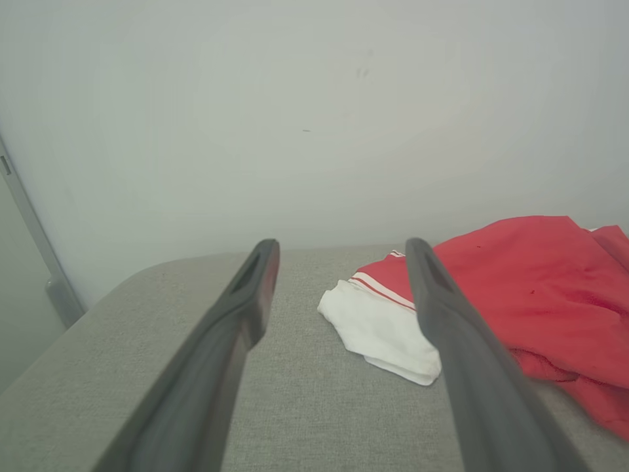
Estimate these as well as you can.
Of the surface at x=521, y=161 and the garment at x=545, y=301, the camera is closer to the garment at x=545, y=301.
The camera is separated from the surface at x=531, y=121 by 52.2 centimetres.
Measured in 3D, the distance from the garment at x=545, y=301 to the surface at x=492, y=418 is 27.1 centimetres.
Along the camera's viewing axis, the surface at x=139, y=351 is 34.8 centimetres out.
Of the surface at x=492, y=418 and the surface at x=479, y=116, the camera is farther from the surface at x=479, y=116.
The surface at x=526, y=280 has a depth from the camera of 31.1 centimetres.
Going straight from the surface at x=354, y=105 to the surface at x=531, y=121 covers 31.8 centimetres.
